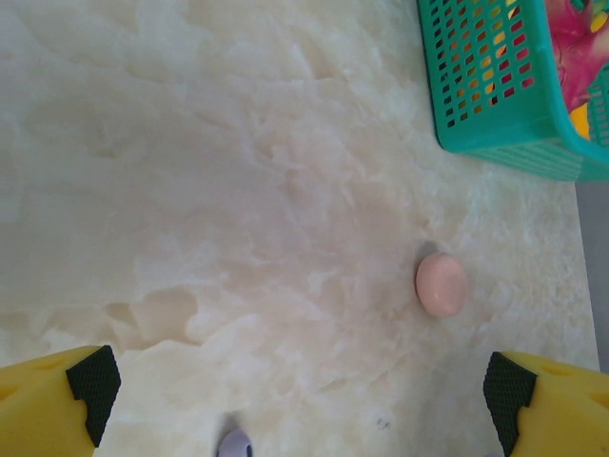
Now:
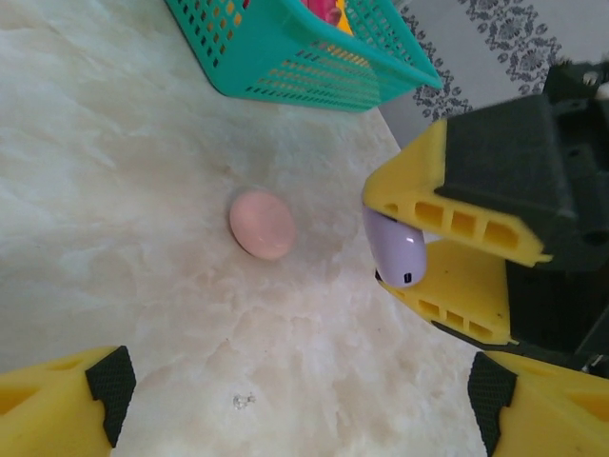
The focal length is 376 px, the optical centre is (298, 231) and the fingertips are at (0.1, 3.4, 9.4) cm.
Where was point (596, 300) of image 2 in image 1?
out of view
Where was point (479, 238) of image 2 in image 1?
out of view
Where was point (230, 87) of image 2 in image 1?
[453, 145]
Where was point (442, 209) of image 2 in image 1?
out of view
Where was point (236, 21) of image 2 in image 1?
[491, 102]
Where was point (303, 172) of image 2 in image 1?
[482, 236]
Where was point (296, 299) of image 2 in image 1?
[442, 355]
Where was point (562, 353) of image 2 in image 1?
out of view
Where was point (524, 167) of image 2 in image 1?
out of view
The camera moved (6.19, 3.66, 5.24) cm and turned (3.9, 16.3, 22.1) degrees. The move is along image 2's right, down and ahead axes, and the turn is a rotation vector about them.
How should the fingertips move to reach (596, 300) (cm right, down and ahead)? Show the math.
In image 1: out of view, so can't triangulate
Estimated depth ≈ 12.5 cm
Right of the camera ≈ 10.1 cm
Down from the camera ≈ 2.3 cm
Offset = (right, down, depth) - fingertips = (10.1, 2.3, 12.5) - (0.1, 3.4, 9.4) = (10.0, -1.1, 3.1) cm
Is that point where the fingertips would close? no
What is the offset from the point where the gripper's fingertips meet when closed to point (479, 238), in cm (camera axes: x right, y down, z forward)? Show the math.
In image 1: out of view, so can't triangulate
Estimated depth ≈ 12.1 cm
Right of the camera = (x - centre x) × depth / focal length = (479 - 298) × 12.1 / 376 = 5.8 cm
Down from the camera = (y - centre y) × depth / focal length = (238 - 231) × 12.1 / 376 = 0.2 cm
Offset = (right, down, depth) - fingertips = (5.8, 0.2, 12.1) - (0.1, 3.4, 9.4) = (5.7, -3.2, 2.7) cm
Is that point where the fingertips would close? no
